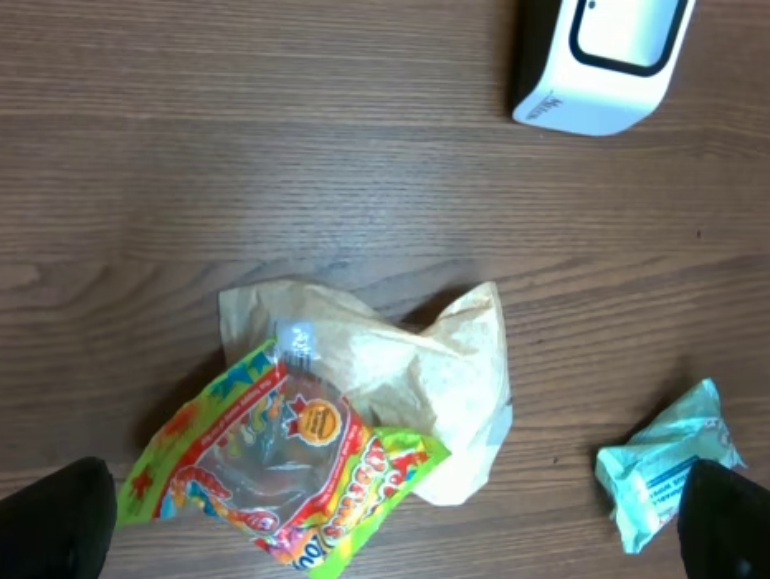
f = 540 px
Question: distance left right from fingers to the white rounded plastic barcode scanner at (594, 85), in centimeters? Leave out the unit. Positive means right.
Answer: 13

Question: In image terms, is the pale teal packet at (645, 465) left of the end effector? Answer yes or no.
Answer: no

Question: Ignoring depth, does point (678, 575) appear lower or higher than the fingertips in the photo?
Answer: lower

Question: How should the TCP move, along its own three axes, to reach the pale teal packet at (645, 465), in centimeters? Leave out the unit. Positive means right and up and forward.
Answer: (19, -21, 23)

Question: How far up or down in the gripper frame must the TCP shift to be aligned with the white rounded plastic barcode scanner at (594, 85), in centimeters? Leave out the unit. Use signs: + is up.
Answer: 5

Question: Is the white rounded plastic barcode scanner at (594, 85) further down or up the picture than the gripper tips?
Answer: up

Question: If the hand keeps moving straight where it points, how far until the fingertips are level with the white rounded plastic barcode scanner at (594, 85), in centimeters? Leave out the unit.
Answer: 29

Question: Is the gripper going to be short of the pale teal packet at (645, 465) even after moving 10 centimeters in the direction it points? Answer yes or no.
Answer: yes

